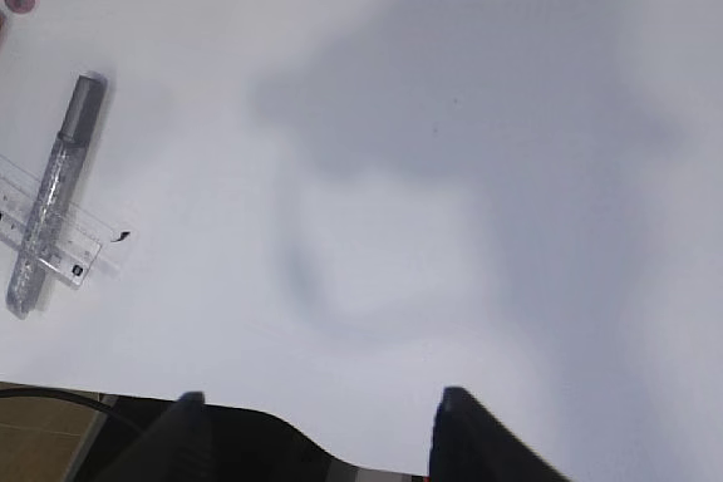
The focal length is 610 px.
So is the glue pen located at (72, 143) left of the fingers, or right of them?
(A) left (B) right
Answer: (A) left
With 4 inches more along my pointing direction, would I still be short of the glue pen located at (72, 143)?
(A) No (B) Yes
Answer: (B) Yes
